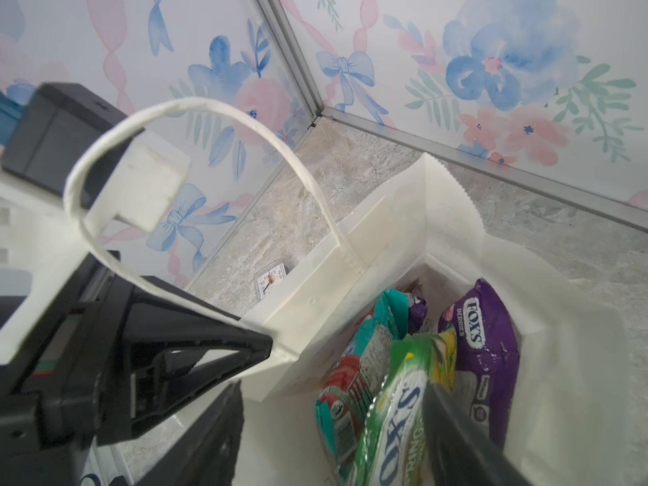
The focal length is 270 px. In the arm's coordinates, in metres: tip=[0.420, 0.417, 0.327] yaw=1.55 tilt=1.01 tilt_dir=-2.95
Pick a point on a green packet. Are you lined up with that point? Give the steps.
Green packet: pixel (403, 412)
Where the gripper would land, going straight down: (376, 400)
Offset right in the image: about 0.015 m
Offset up in the image: about -0.006 m
Image right, in the arm's axes = (cos(yaw), sin(yaw)) = (cos(1.55), sin(1.55)) = (0.021, 1.000)
Image up, in the arm's axes = (-sin(yaw), cos(yaw)) = (-1.000, 0.021)
Move = offset right * image right + offset up * image up = 0.015 * (0.021, 1.000) + (-0.006) * (-1.000, 0.021) = (0.006, 0.015) m
New position = tip + move = (0.420, 0.417) + (0.006, 0.015) = (0.426, 0.432) m
Length of the move = sqrt(0.006^2 + 0.015^2) = 0.016 m
Lined up (within 0.02 m)? 0.016 < 0.02, so yes
